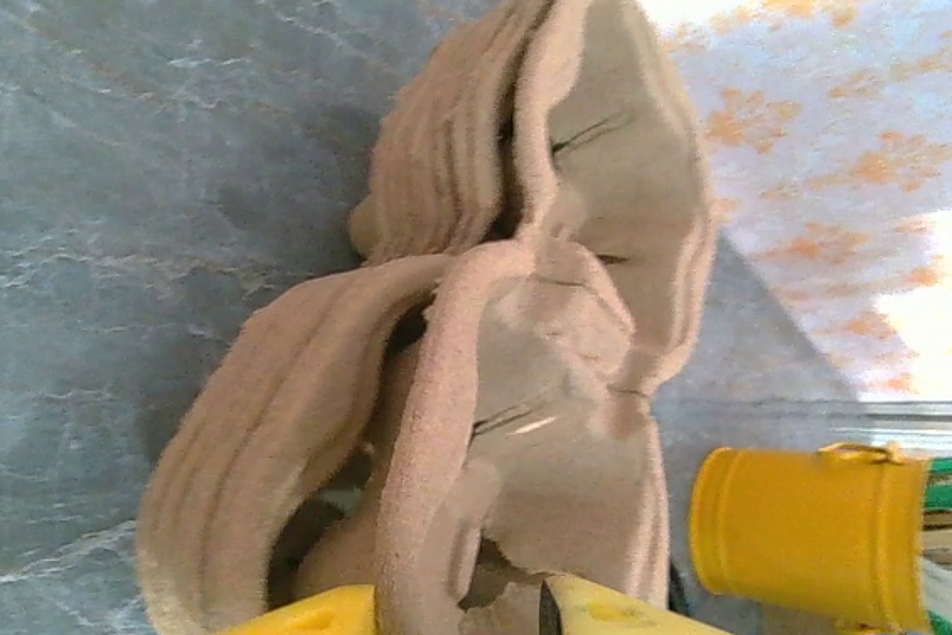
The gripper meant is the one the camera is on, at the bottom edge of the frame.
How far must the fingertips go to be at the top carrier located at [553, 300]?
Around 0.081 metres, I'd say.
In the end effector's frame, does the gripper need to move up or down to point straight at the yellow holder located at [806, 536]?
To aim directly at the yellow holder located at [806, 536], the end effector must shift, in its own frame, down.
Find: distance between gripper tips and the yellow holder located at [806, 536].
About 0.317 metres from the yellow holder located at [806, 536].
